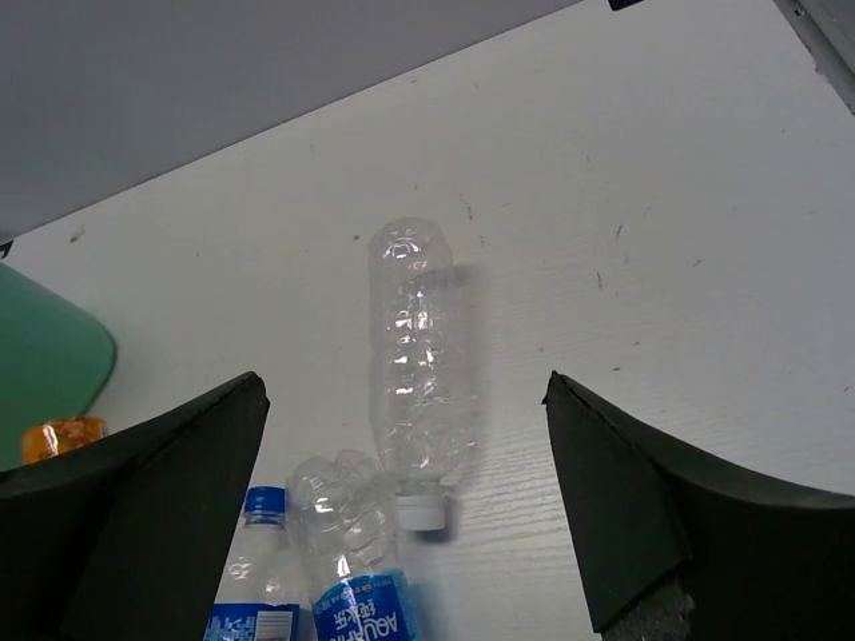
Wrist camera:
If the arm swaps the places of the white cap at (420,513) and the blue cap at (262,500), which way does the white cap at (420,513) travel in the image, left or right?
Left
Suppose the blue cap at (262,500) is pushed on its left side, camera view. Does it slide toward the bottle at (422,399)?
Yes
